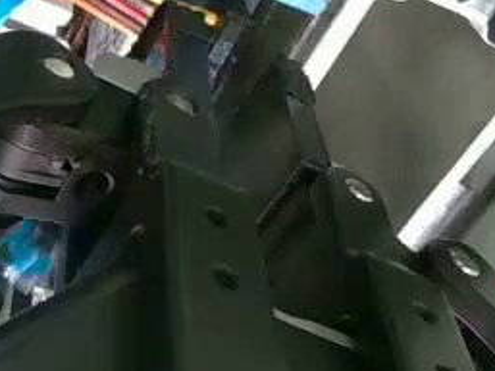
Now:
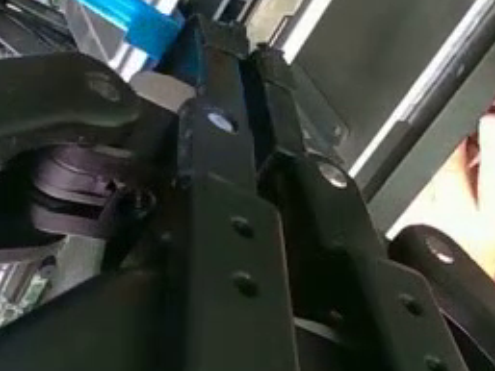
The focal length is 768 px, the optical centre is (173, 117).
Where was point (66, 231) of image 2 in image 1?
on the gripper
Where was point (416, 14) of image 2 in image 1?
[405, 188]
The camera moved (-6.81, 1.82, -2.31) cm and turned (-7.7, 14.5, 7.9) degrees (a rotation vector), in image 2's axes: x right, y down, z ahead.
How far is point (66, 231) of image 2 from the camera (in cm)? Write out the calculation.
In image 1: it moves with the camera, so can't triangulate
Depth by eye: about 10.9 cm
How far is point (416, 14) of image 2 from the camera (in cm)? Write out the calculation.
In image 1: (405, 188)
Lens distortion: small
Without the rotation = (405, 188) rotated by (7.7, -14.5, -7.9) degrees = (204, 65)
Parallax in x = 204 - 416 = -212 px
Pixels from centre = 204 - 173 = 31 px
Depth = (focal length * move right - pixels from centre * move ahead) / parallax = (768 * (-6.81) - 31 * (-2.31)) / (-212) = (-5230.08 - (-71.61)) / (-212) = -5158.47 / (-212) = 24.3 cm
